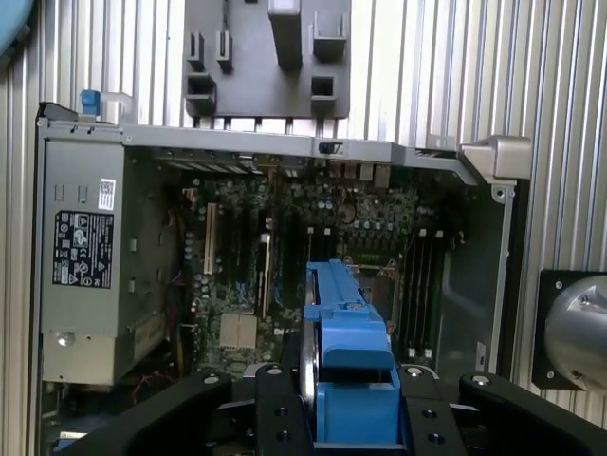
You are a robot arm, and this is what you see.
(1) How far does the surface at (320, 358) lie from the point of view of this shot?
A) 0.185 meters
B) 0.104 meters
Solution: B) 0.104 meters
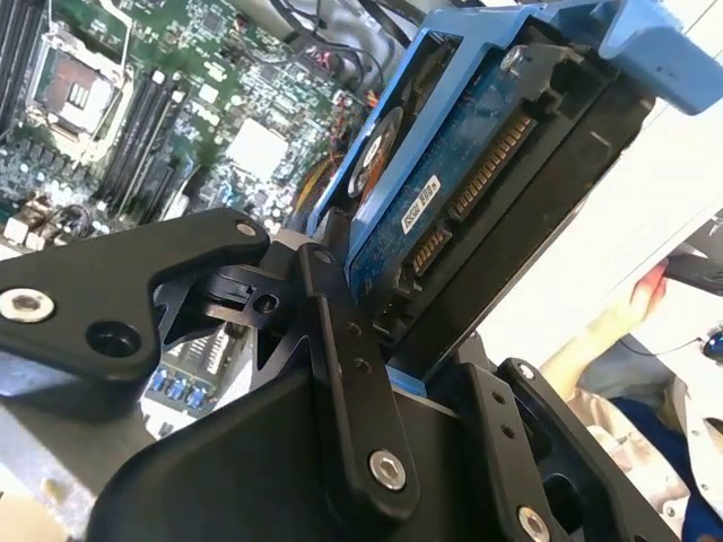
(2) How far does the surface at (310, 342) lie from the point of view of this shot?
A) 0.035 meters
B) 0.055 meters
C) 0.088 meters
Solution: C) 0.088 meters
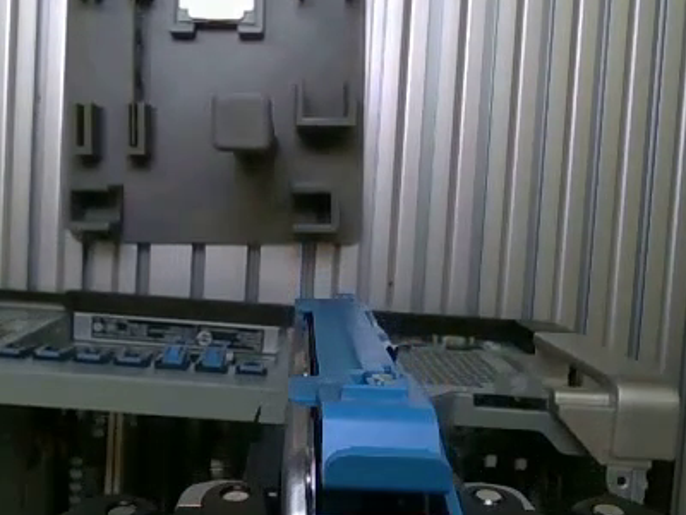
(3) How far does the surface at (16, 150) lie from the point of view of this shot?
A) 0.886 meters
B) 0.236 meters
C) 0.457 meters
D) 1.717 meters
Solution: C) 0.457 meters
